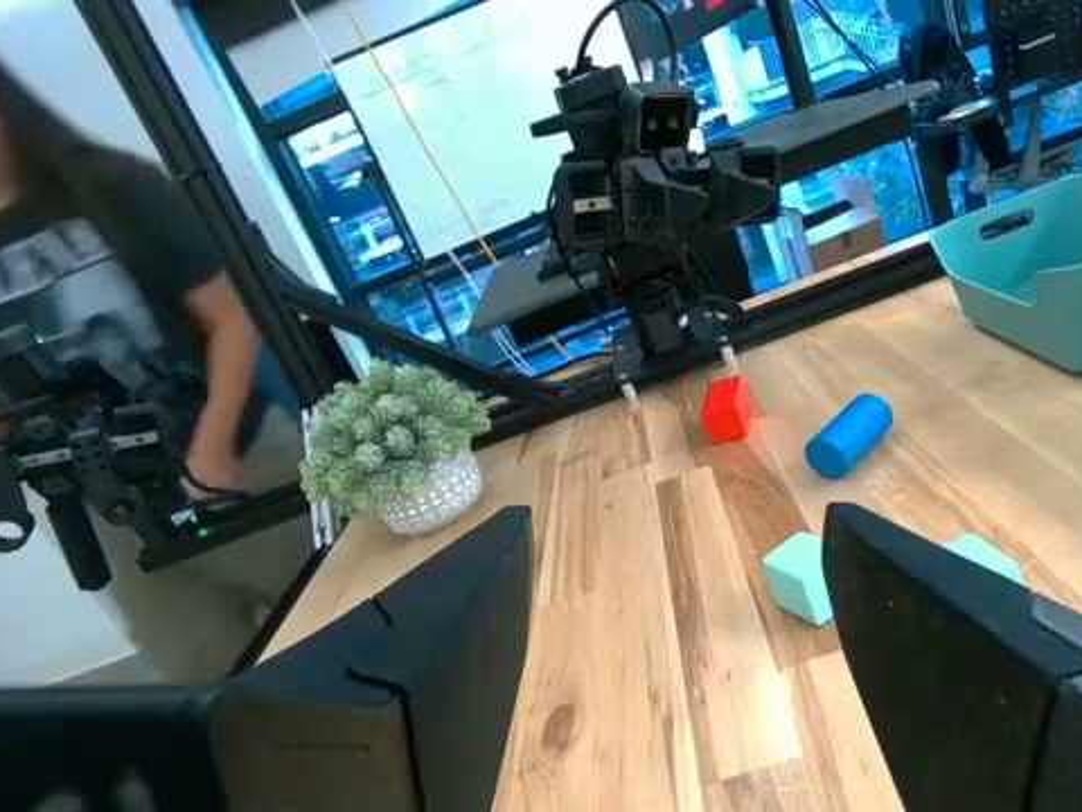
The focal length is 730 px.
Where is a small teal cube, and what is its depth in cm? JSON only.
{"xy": [796, 560], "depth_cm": 35.9}
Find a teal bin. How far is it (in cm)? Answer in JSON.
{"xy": [1033, 251], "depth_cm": 60.2}
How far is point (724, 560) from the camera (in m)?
0.431
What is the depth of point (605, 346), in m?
0.920
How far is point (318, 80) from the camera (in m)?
3.154
